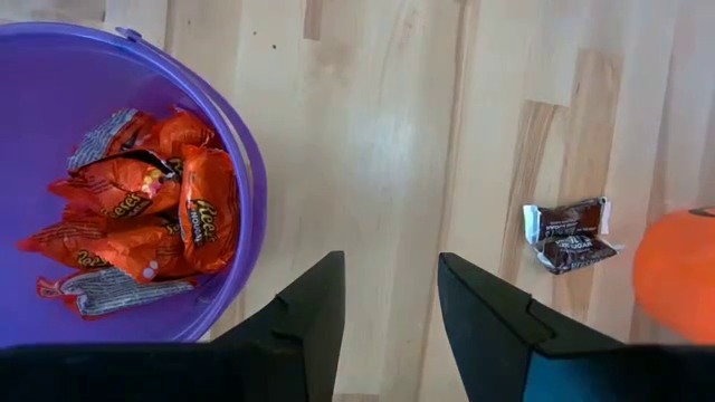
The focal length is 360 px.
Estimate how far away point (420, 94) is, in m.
0.276
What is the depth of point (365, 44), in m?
0.268
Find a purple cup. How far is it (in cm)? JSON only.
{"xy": [80, 72], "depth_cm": 16.5}
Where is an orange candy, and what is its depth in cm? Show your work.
Position in the image: (209, 193)
Endpoints: (209, 149), (209, 273)
Span in the image = 273 − 149 = 124 px
Real span ≈ 7.2 cm
Depth = focal length × real span ÷ span in the image = 360 × 7.2 ÷ 124 = 20.9 cm
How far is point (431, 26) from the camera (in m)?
0.274
